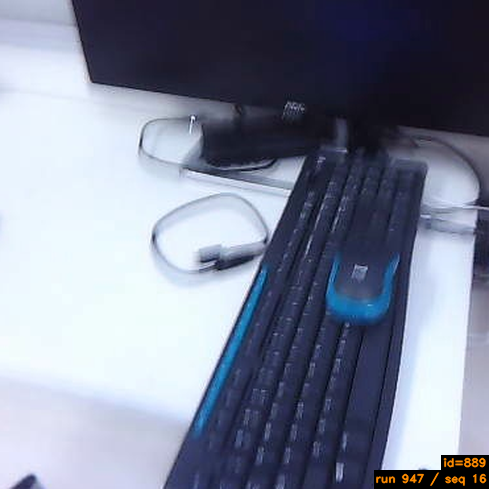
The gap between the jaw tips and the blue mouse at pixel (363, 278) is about 42.2cm.
